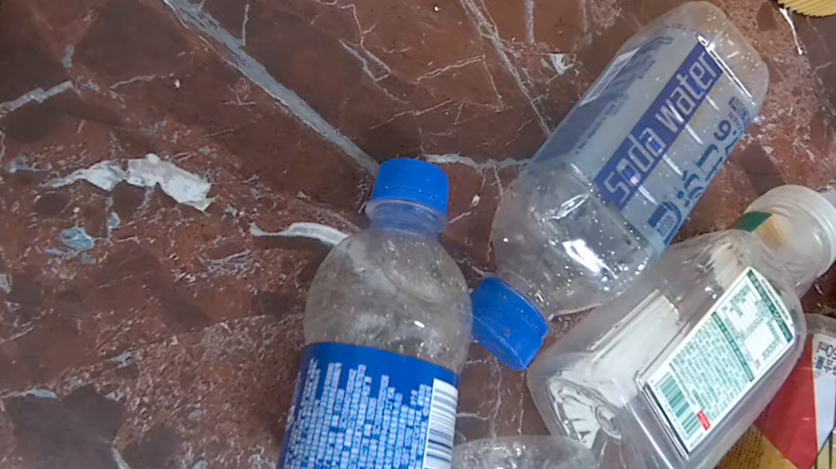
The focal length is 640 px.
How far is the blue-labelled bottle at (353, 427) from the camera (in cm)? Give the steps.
True size ~ 5.2 cm
Opposite edges: (289, 412), (450, 452)
Size in pixels = sqrt((450 - 289)**2 + (452 - 412)**2) = 166 px
Distance from the camera = focal length * true size / size in pixels = 640 * 5.2 / 166 = 20.0 cm
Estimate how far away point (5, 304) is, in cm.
22.0
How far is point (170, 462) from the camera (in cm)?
22.7
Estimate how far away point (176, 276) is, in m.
0.238
